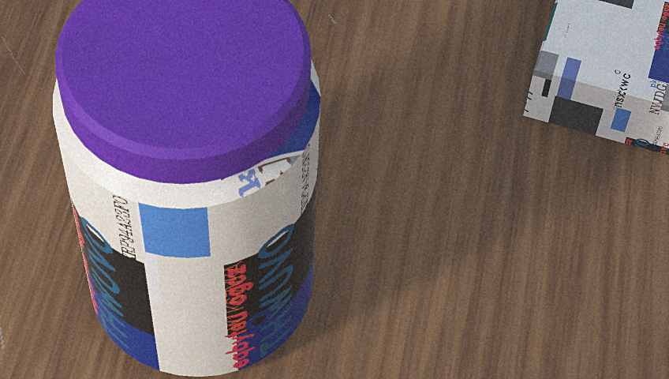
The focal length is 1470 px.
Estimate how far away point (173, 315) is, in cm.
43.0
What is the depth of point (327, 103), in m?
0.531
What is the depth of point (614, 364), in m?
0.477
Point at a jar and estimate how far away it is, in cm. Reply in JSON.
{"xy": [192, 174], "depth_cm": 37.4}
